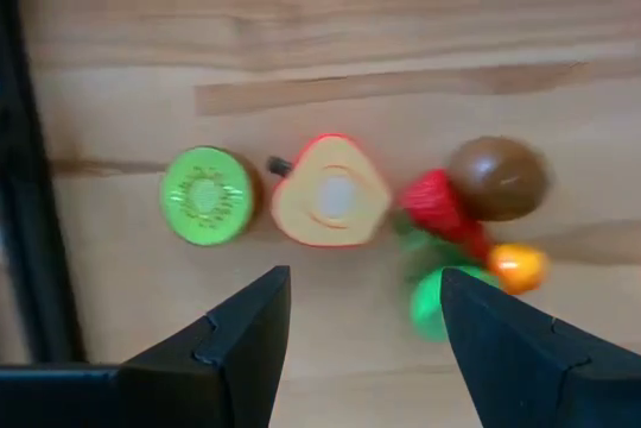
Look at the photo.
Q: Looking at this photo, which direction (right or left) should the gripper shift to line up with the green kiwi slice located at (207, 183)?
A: left
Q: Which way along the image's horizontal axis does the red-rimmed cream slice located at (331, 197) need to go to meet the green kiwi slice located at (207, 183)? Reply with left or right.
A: left
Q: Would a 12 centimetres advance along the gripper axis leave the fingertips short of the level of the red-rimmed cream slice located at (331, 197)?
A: nope
